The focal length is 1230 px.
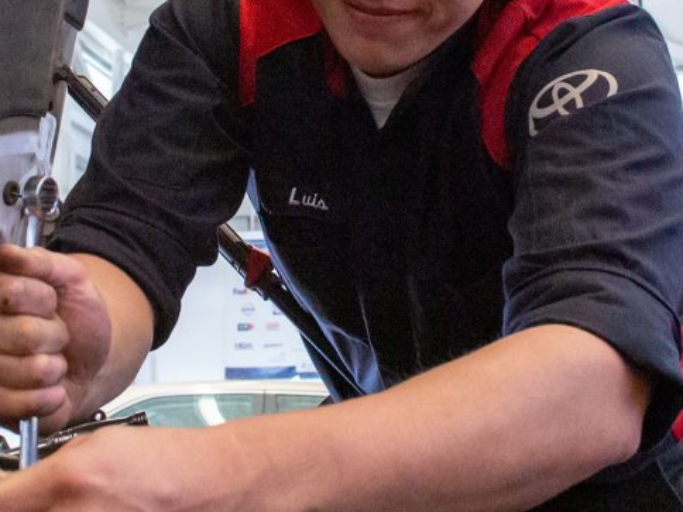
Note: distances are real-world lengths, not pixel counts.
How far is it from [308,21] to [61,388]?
493mm

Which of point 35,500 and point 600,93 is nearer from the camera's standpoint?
point 35,500

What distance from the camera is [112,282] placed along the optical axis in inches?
43.2

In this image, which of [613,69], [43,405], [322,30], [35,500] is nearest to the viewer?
[35,500]

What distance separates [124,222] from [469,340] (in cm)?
37

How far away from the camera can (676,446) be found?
1.28 m

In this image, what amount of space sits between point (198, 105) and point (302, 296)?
271 mm

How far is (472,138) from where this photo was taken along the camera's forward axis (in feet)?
3.84

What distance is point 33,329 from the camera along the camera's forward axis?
85 centimetres

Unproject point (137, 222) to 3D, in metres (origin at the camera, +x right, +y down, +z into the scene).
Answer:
(-0.20, -0.03, 1.16)

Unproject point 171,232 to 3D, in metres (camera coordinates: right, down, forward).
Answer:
(-0.17, -0.02, 1.19)

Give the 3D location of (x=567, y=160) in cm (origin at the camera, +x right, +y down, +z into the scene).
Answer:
(17, -7, 99)

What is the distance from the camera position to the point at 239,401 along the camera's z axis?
4.43 metres

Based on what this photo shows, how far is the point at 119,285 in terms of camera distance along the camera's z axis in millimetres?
1102

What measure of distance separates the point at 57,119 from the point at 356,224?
0.38 meters

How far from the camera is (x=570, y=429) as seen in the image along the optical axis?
826mm

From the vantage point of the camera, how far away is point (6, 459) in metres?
1.03

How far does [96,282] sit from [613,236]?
0.44 m

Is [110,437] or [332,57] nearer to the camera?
[110,437]

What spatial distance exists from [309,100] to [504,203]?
22 cm

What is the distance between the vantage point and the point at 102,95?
59.0 inches

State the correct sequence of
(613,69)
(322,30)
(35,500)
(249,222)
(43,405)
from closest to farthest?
(35,500) → (43,405) → (613,69) → (322,30) → (249,222)

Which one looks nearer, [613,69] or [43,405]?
[43,405]
